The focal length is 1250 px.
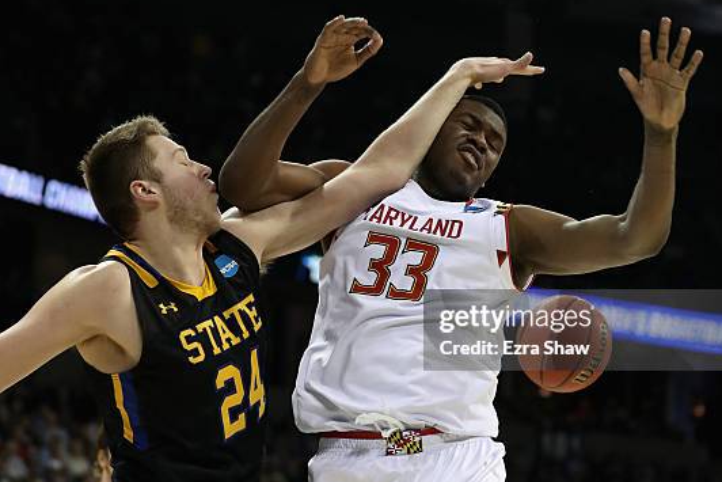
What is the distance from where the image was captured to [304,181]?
4.13 meters

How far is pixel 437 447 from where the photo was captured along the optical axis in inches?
156

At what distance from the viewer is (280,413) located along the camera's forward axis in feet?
56.0

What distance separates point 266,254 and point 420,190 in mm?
619

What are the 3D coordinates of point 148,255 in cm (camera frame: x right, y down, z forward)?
(-62, 4, 363)

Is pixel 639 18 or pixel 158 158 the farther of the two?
pixel 639 18

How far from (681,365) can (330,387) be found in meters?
14.2

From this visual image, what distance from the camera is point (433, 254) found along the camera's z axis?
4089 mm

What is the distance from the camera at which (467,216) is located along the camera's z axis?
415cm

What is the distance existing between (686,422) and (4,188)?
9.69 meters

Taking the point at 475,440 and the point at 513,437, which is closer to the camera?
the point at 475,440

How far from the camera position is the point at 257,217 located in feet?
13.1

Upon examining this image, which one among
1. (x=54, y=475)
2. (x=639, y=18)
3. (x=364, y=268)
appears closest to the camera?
(x=364, y=268)

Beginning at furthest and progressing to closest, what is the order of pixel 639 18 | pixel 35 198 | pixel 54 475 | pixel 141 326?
pixel 639 18, pixel 35 198, pixel 54 475, pixel 141 326

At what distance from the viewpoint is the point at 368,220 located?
4153 millimetres

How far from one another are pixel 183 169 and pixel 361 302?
0.75 meters

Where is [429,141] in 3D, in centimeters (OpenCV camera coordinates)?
(23, -33, 418)

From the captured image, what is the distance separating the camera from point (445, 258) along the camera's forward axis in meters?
4.08

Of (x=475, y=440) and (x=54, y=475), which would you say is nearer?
(x=475, y=440)

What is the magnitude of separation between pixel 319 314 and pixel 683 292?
12762 millimetres

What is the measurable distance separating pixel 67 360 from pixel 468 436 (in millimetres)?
13226

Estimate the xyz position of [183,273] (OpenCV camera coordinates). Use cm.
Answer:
(-51, 9, 362)

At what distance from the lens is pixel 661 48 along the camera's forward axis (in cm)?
361
